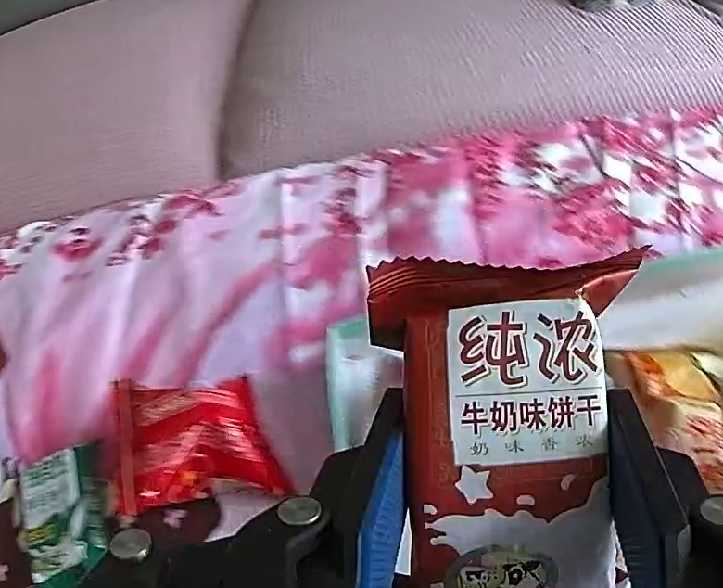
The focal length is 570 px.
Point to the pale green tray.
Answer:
(358, 354)

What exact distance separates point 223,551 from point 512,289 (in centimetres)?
7.0

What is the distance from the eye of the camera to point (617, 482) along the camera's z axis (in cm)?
9.0

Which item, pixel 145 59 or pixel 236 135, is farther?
pixel 145 59

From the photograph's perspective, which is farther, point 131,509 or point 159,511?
point 159,511

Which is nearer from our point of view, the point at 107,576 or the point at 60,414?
the point at 107,576

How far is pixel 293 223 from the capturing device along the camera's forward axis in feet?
1.209

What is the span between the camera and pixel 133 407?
9.98 inches

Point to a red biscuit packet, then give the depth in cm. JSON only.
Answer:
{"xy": [514, 458], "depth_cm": 9.8}

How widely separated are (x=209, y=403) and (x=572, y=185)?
26.2 cm

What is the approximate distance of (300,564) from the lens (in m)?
0.075

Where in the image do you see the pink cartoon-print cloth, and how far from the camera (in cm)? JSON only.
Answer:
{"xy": [40, 297], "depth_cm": 35.6}

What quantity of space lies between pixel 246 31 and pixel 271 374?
54.6 centimetres

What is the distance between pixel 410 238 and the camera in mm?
341

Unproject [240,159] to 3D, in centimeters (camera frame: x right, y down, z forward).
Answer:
(-10.7, -11.2, 47.3)

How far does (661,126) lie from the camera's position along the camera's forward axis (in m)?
0.383

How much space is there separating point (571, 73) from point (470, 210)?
0.639ft

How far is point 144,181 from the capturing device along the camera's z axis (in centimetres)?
46.1

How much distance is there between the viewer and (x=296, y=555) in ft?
0.241

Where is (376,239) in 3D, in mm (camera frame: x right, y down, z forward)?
(9, -33, 348)
